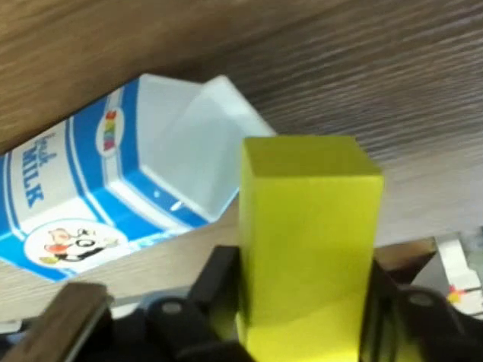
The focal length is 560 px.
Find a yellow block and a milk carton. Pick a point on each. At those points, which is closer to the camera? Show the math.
Yellow block: pixel (311, 248), depth ≈ 13.5 cm
Milk carton: pixel (98, 187), depth ≈ 16.7 cm
Compare the depths: 13.5 < 16.7
Closer to the camera: yellow block
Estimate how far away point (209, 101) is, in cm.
16.2
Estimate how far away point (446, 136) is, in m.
0.210
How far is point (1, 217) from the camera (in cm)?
19.4
